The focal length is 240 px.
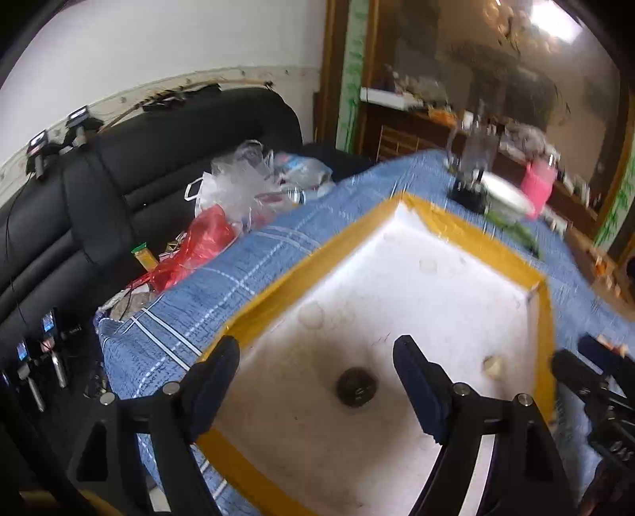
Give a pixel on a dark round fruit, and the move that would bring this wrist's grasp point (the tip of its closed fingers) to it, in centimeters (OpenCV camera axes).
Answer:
(356, 387), offset (2.6, 3.7, 0.9)

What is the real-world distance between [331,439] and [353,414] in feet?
0.073

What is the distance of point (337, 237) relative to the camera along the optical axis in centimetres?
20.0

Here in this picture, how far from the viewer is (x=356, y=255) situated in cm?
24.6

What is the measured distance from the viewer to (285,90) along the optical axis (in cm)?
108.2

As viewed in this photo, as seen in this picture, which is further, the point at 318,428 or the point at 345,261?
the point at 345,261

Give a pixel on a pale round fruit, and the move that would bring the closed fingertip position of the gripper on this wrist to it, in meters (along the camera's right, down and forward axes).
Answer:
(493,366), offset (0.157, 0.048, 0.031)

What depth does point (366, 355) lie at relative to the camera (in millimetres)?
174

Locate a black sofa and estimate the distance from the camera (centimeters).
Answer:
(159, 151), 60.3 centimeters

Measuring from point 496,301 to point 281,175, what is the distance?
751 millimetres

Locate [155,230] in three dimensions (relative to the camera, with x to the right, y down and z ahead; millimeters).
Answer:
(-510, -135, 649)

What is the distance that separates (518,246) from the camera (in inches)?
10.66

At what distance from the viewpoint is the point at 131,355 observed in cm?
13.7

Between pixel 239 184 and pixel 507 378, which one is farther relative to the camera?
pixel 239 184

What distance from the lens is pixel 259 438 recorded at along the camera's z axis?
0.408 ft

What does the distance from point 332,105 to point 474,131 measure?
99.4 cm

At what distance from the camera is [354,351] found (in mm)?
175

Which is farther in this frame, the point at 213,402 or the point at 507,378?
the point at 507,378

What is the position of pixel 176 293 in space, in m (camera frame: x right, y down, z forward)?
(-0.123, 0.018, 0.190)

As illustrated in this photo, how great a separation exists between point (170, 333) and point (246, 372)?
0.216ft
